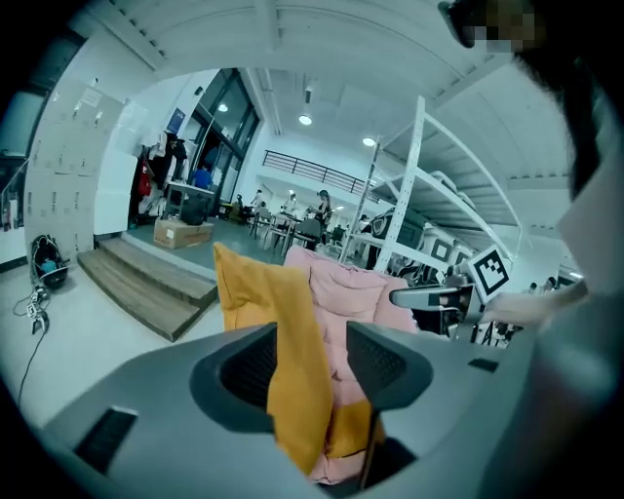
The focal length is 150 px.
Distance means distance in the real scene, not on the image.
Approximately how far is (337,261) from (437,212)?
3.436 feet

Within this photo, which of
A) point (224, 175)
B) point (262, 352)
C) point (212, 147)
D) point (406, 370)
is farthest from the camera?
point (224, 175)

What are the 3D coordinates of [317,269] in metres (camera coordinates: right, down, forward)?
(0.025, 0.076, 0.670)

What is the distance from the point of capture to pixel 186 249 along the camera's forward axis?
4.717ft

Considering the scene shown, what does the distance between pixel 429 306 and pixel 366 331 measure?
0.183 metres

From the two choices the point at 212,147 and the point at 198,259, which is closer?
the point at 198,259

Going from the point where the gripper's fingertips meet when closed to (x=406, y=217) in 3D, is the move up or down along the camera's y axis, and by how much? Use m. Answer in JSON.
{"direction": "up", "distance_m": 0.272}

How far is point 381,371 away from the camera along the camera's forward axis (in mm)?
56

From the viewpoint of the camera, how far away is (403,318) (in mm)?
540

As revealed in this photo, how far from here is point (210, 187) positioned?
3.387 metres

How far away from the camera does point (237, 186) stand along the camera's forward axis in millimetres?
4630

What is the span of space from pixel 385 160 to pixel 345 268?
113.3cm

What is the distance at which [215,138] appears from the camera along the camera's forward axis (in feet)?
9.721

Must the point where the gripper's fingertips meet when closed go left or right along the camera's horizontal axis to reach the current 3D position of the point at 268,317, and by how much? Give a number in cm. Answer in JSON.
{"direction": "left", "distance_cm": 7.3}

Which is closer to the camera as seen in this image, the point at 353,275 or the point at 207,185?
the point at 353,275

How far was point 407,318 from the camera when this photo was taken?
1.756 ft

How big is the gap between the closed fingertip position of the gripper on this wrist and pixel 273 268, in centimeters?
16.3

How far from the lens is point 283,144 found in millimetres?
5135

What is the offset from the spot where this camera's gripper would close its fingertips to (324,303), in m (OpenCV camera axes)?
(0.046, 0.170, 0.518)

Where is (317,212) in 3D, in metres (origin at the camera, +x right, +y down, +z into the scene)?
(0.123, -0.909, 3.259)

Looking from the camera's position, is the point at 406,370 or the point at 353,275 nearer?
the point at 406,370

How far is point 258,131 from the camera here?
169.08 inches

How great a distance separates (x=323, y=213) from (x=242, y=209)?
2.826m

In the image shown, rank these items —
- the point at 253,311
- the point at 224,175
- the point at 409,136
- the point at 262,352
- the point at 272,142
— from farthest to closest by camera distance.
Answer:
the point at 272,142
the point at 224,175
the point at 409,136
the point at 253,311
the point at 262,352

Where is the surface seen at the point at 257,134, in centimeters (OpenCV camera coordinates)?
(-196.0, -429.8, 432.5)

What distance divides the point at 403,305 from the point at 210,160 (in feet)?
16.240

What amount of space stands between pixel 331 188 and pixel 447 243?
532.9cm
